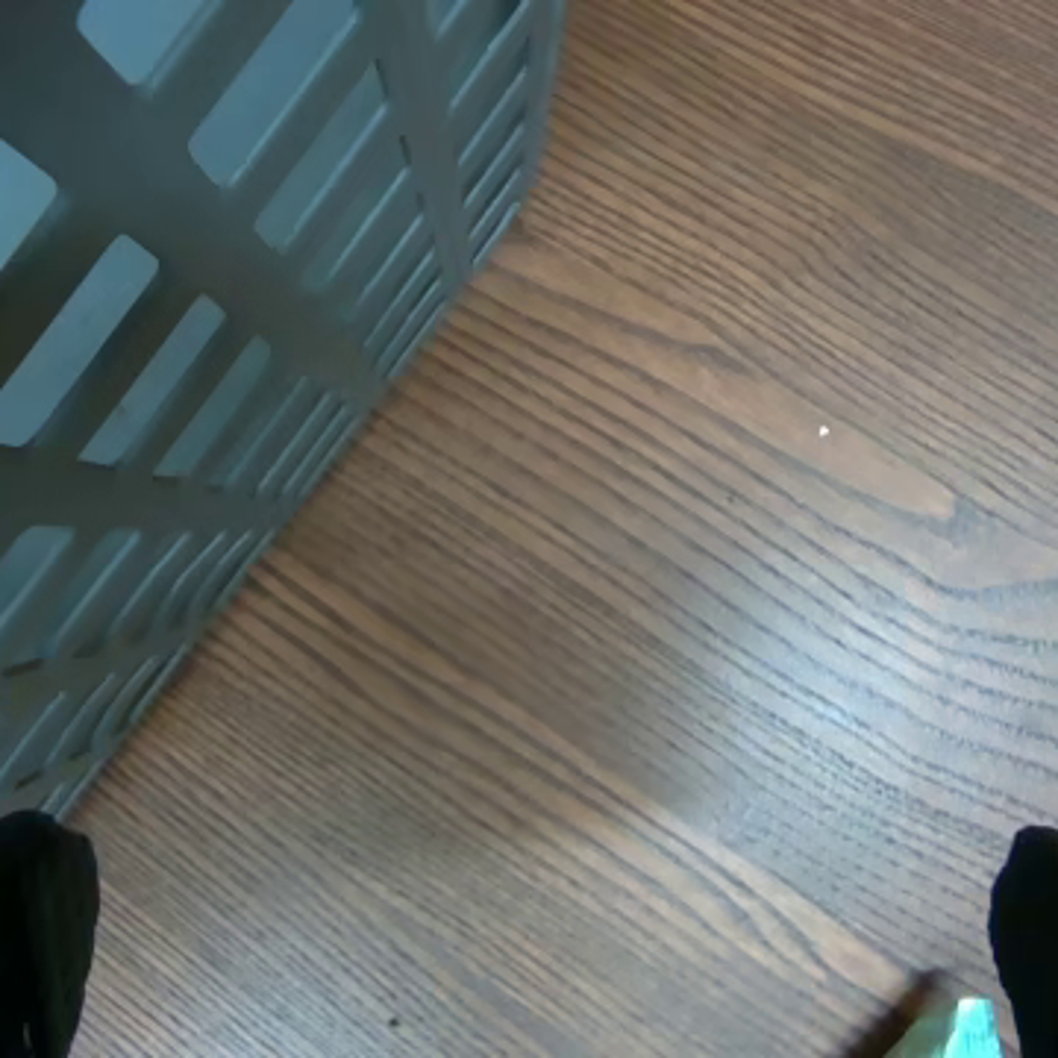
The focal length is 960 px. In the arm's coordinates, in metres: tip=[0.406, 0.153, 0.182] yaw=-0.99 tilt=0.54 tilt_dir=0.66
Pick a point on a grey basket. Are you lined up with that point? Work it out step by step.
Grey basket: pixel (36, 251)
Where the gripper would land: (559, 701)
Gap right in the picture ≈ -0.052 m
Gap up in the picture ≈ 0.063 m
Picture right, in the arm's axes = (cos(yaw), sin(yaw)) = (cos(-0.99), sin(-0.99)) = (0.549, -0.836)
Picture up, in the arm's axes = (-sin(yaw), cos(yaw)) = (0.836, 0.549)
Move = gap right × picture right + gap up × picture up = -0.052 × (0.549, -0.836) + 0.063 × (0.836, 0.549) = (0.024, 0.078) m
New position = tip + move = (0.406, 0.153) + (0.024, 0.078) = (0.430, 0.231) m
Distance to move = √(0.024² + 0.078²) = 0.082 m
Lined up (within 0.02 m)? 0.082 ≥ 0.02, so no
